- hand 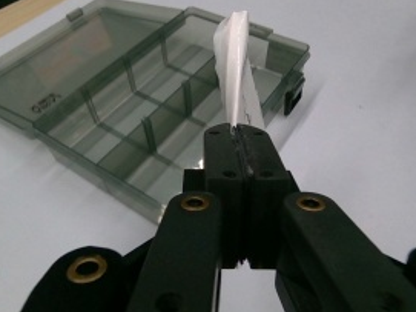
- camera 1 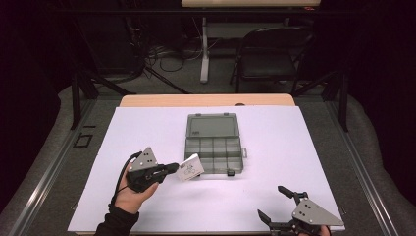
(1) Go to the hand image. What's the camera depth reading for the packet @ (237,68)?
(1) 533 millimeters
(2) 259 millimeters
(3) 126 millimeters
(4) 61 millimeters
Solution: 3
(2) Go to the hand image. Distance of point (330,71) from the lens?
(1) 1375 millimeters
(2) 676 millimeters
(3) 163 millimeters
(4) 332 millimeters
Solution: 4
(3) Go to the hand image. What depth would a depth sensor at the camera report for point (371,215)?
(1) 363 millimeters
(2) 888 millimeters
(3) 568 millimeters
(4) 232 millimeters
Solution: 4
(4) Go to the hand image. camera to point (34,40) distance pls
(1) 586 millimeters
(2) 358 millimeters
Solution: 2
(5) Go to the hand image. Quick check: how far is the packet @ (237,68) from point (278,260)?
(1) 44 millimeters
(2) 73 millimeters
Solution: 2
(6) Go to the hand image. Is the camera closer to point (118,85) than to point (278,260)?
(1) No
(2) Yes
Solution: 1
